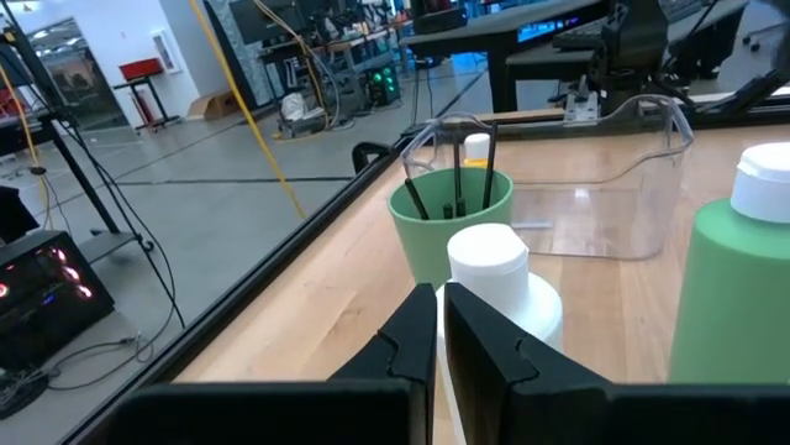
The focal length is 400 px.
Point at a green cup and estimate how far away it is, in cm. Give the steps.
Pixel: (424, 235)
Edge pixels: (402, 241), (511, 202)
Size in the image = √((511 - 402)² + (241 - 202)²) = 116 px
Real size ≈ 7.6 cm
Depth = focal length · real size / size in the image = 400 · 7.6 / 116 = 26.2 cm
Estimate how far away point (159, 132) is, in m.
5.730
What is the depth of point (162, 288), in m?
2.218
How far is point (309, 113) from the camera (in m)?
4.599
